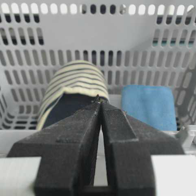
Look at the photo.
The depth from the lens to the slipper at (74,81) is 429 millimetres.
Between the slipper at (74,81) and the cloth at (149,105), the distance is 129 millimetres.
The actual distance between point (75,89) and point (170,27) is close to 199 millimetres.
